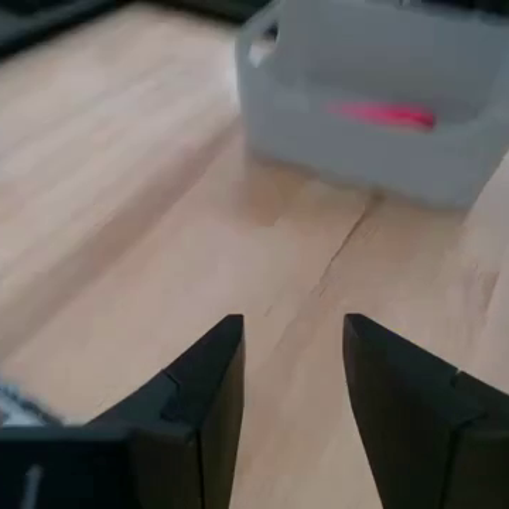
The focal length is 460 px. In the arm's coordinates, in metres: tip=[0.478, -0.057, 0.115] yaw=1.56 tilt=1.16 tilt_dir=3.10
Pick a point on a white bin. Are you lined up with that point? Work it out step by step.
White bin: pixel (447, 61)
Spot straight below the gripper: (258, 507)
Gap right in the picture: about 0.145 m
Gap up in the picture: about 0.308 m
Picture right, in the arm's axes = (cos(yaw), sin(yaw)) = (cos(1.56), sin(1.56)) = (0.011, 1.000)
Picture up, in the arm's axes = (-sin(yaw), cos(yaw)) = (-1.000, 0.011)
Move = gap right * picture right + gap up * picture up = 0.145 * (0.011, 1.000) + 0.308 * (-1.000, 0.011) = (-0.306, 0.148) m
Target = tip + move = (0.478, -0.057) + (-0.306, 0.148) = (0.172, 0.091) m
Distance to move = sqrt((-0.306)^2 + 0.148^2) = 0.340 m
Lined up (within 0.02 m)? 0.340 >= 0.02, so no
